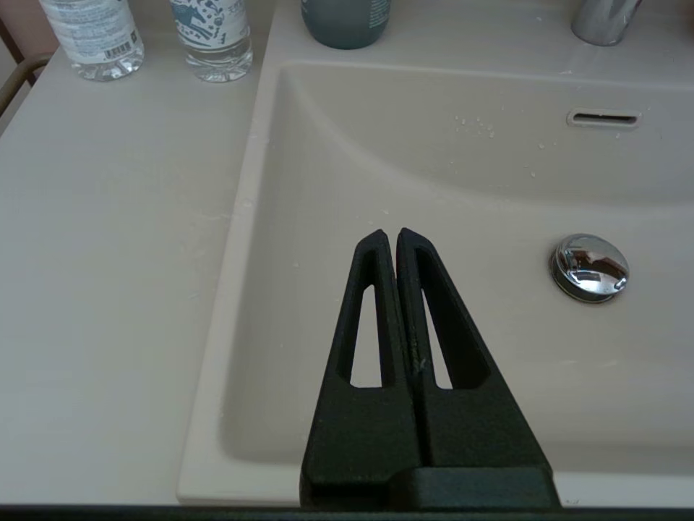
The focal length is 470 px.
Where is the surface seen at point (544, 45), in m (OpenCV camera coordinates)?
(0.180, -0.196, 0.427)

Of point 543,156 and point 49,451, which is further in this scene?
point 543,156

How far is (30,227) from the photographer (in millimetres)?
357

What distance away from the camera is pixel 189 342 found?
12.32 inches

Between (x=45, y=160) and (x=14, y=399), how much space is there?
0.207 m

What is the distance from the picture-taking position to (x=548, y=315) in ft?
1.363

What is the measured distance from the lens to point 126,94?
0.445 metres

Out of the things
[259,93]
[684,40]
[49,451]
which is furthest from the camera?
[684,40]

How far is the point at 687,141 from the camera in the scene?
42.9 cm

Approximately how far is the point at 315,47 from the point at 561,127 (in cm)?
23.3

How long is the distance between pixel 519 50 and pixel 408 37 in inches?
3.96

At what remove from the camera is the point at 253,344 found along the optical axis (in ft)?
0.895

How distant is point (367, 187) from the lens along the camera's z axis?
0.451 m

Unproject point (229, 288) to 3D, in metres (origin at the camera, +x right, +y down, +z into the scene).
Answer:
(-0.065, 0.016, 0.260)

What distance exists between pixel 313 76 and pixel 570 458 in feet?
1.177

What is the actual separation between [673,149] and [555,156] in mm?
106

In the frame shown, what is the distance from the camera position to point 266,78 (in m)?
0.382

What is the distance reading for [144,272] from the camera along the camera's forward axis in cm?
34.1

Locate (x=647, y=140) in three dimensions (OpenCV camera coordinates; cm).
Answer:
(27.8, -11.1, 43.2)

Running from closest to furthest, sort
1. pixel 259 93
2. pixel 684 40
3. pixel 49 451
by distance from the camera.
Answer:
pixel 49 451 → pixel 259 93 → pixel 684 40

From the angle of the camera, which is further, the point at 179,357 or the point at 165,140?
the point at 165,140

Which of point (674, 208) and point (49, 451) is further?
point (674, 208)

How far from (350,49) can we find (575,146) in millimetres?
227
